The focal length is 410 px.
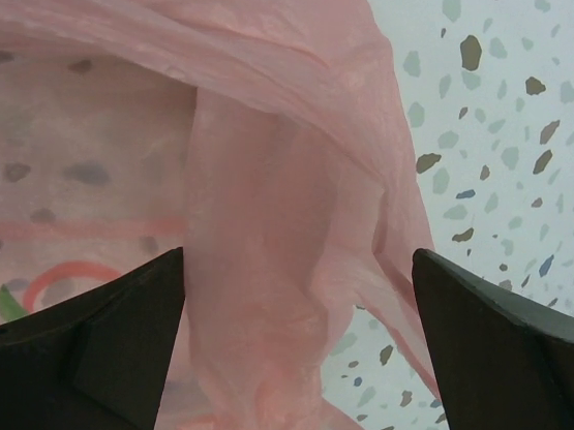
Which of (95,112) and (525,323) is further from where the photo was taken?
(95,112)

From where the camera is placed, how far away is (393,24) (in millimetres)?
219

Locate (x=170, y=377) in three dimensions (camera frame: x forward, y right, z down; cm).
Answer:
(25.7, -7.3, 10.2)

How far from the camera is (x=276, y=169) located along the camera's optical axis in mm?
138

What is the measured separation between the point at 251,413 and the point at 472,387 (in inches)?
4.12

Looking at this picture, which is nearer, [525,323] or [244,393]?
[525,323]

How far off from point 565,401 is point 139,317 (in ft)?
0.298

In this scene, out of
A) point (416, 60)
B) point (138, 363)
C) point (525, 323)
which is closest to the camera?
point (525, 323)

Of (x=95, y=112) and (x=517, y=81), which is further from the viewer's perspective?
(x=517, y=81)

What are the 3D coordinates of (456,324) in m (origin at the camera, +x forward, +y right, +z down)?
(0.102, 0.043, 0.028)

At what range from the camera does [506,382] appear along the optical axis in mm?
77

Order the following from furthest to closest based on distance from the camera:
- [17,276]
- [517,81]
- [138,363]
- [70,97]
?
1. [517,81]
2. [17,276]
3. [70,97]
4. [138,363]

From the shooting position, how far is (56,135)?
0.622ft

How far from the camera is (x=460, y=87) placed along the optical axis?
248 millimetres

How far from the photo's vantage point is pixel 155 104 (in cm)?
19.8

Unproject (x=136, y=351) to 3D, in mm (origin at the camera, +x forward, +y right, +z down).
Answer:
(102, -37, 34)

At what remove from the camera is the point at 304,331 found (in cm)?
15.7

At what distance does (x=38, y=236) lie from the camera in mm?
204

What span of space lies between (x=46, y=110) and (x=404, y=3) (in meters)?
0.188

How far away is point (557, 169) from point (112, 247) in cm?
31.7

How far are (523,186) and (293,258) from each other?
0.234m

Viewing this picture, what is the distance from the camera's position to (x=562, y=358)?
0.198ft

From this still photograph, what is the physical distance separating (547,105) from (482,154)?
0.060 metres
